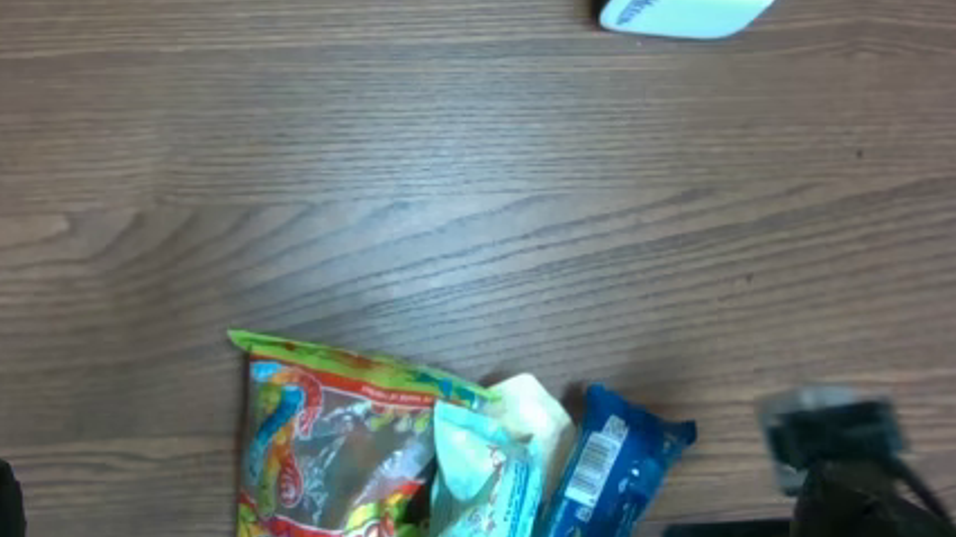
how far is the blue packet @ (626,454) off the gripper centerline, left or right in centimetres? No need to be exact. Reply in plain English. 12 cm to the right, more or less.
Looking down the gripper's axis, how far ahead of the tips is the blue packet @ (626,454) in centimetres? No need to be exact. Reply in plain English. Around 21 cm to go.
